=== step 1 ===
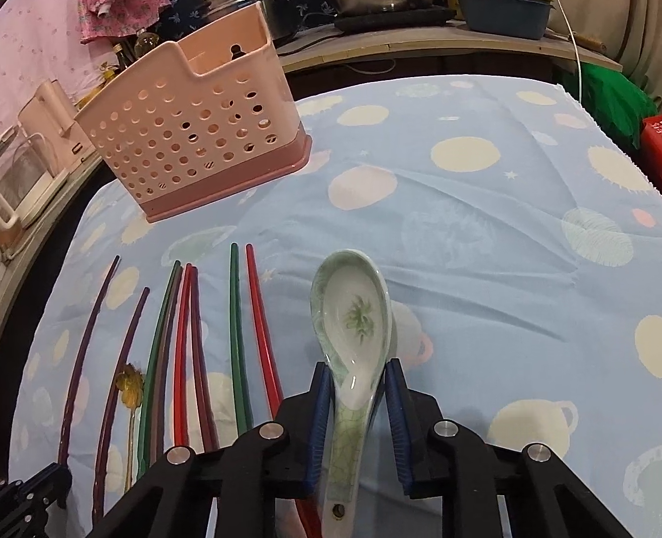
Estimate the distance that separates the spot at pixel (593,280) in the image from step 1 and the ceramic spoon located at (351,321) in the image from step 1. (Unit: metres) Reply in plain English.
Somewhere around 0.124m.
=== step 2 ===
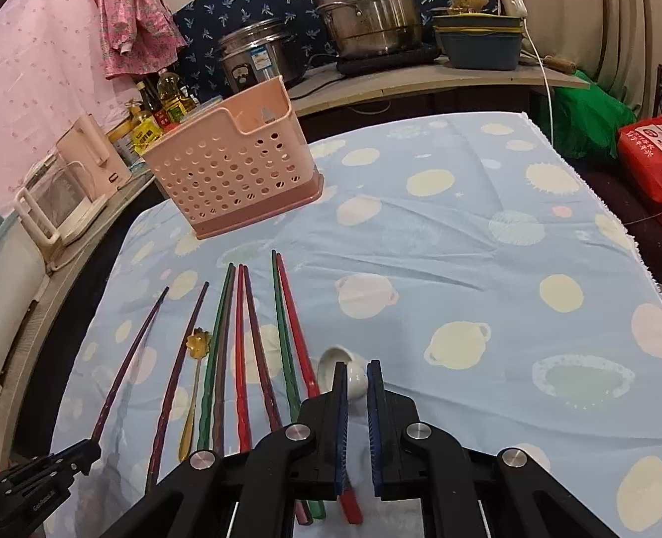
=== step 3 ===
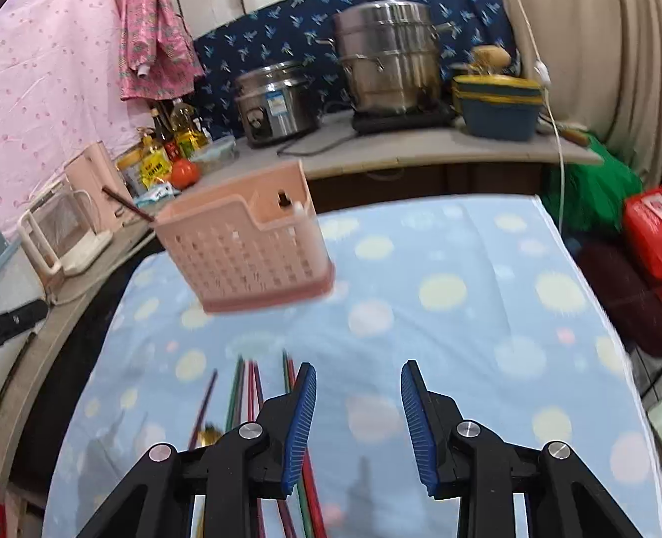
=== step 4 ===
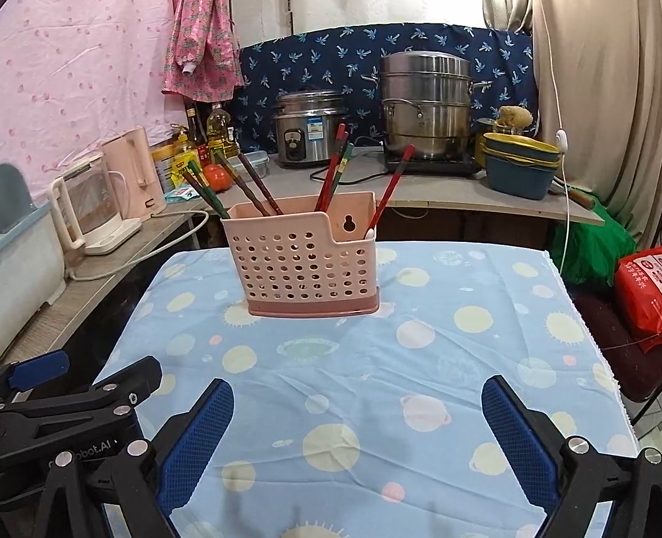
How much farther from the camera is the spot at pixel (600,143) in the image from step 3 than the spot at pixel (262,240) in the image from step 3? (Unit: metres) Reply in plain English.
The spot at pixel (600,143) in the image from step 3 is 0.434m farther back.
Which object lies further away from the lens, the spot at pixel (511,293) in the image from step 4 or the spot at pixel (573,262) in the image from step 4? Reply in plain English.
The spot at pixel (573,262) in the image from step 4, I'd say.
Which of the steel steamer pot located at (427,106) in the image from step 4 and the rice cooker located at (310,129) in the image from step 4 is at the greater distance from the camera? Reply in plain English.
The rice cooker is farther.
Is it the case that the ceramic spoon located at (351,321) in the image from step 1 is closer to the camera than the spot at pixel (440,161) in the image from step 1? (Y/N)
Y.
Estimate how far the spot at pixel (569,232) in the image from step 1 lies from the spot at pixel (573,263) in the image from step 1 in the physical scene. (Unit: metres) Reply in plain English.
Best guess: 0.023m.
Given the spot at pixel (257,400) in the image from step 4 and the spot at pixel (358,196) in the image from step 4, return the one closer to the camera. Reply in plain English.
Should be the spot at pixel (257,400) in the image from step 4.
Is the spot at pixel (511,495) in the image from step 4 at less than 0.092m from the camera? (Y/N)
N.
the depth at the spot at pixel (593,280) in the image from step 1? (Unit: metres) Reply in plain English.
Around 0.114m.
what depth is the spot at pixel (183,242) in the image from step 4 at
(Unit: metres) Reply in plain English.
That's 0.759m.
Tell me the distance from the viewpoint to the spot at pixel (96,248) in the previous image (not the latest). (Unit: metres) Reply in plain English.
0.559m or so.
